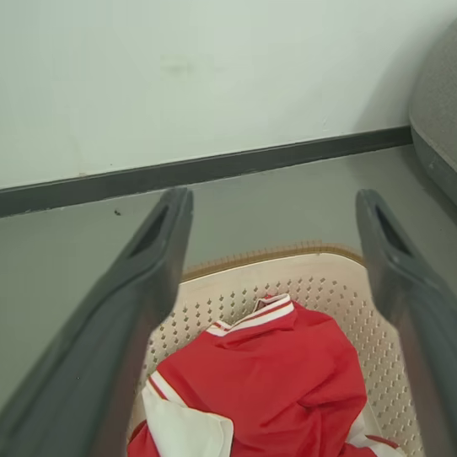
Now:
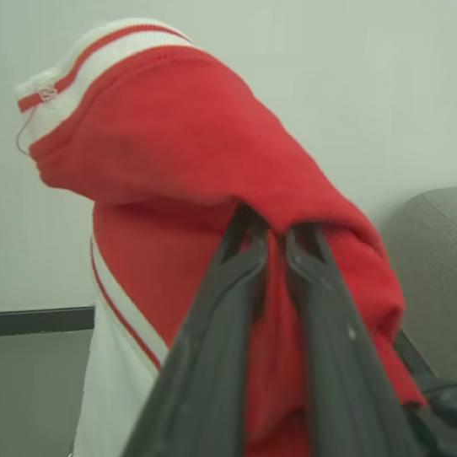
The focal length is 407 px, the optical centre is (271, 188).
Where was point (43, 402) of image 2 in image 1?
[41, 290]
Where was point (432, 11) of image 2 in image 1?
out of view
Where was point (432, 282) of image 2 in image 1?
out of view
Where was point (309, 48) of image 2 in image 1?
out of view
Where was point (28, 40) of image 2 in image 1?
out of view
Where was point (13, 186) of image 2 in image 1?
out of view
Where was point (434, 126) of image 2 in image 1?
out of view
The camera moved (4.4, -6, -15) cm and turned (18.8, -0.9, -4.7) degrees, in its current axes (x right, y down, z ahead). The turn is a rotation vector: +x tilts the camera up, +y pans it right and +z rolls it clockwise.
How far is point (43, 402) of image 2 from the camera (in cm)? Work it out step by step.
Same point in image 1: (41, 290)
Lens distortion: too large to triangulate
Depth by eye ≈ 60.0 cm
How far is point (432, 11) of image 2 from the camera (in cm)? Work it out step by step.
Same point in image 1: out of view, so can't triangulate
Depth by eye ≈ 64.4 cm
